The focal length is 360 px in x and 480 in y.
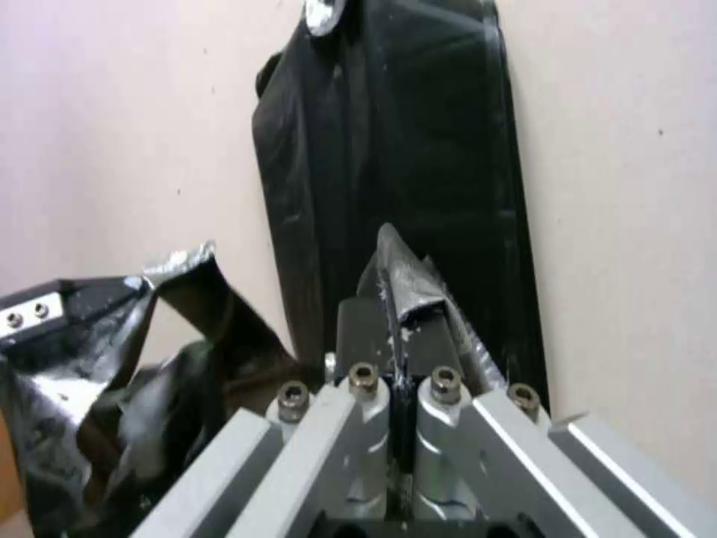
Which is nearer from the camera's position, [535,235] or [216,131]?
[535,235]

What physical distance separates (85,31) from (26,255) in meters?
0.573

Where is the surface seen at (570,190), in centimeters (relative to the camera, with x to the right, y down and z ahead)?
(18.2, -5.3, 31.8)

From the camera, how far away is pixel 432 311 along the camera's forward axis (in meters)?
0.120

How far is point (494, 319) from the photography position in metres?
0.334

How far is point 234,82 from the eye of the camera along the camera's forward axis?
456 millimetres

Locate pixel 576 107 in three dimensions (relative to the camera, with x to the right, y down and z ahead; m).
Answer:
(0.178, -0.102, 0.300)

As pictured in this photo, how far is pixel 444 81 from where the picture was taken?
0.299m

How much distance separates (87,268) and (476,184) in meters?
0.825

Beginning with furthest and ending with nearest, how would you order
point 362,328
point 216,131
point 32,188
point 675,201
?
point 32,188 > point 216,131 > point 675,201 > point 362,328

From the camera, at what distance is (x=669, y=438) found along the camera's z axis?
0.332 metres

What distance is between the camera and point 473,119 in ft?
0.977

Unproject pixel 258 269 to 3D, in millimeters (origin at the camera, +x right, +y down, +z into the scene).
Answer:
(-149, -2, 526)

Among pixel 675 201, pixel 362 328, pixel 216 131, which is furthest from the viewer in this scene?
pixel 216 131

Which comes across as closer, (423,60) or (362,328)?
(362,328)

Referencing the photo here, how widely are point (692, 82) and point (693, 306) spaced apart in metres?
0.133

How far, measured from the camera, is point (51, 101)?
2.208ft

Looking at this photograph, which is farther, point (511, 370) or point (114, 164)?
point (114, 164)

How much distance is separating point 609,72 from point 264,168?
0.338 meters

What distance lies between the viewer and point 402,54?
1.009ft

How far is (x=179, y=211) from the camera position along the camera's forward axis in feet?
1.882

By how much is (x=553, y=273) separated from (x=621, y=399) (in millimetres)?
110

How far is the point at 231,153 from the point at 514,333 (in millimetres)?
387
